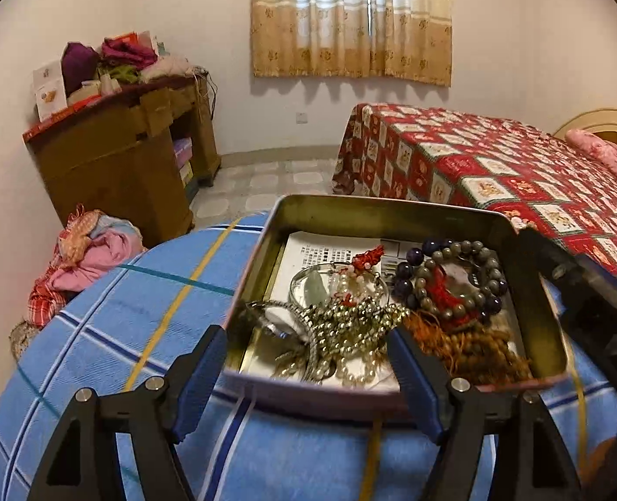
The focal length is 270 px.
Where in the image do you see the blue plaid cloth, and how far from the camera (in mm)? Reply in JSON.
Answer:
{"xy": [138, 333], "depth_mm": 162}

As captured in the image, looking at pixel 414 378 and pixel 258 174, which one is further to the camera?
pixel 258 174

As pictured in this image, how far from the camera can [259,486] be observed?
9.5cm

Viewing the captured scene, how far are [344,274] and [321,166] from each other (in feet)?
5.989

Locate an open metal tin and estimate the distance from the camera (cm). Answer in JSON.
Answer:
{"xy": [391, 216], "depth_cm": 21.3}

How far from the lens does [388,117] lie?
2.492 ft

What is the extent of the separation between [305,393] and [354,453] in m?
0.050

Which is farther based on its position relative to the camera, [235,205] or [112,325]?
[235,205]

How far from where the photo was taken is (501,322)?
15.7 centimetres

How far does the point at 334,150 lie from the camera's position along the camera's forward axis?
1.979 m

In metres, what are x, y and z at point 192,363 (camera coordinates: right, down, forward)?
(-0.040, 0.038, 0.080)

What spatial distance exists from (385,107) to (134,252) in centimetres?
109.0

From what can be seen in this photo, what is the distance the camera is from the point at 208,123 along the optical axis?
160.7 centimetres

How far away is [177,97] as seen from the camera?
3.541 ft

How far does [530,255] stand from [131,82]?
4.695 ft

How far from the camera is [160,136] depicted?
0.876m

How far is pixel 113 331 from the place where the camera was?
6.31 inches

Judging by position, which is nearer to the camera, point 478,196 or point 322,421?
point 322,421

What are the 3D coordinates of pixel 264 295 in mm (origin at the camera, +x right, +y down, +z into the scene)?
(-31, 31, 184)
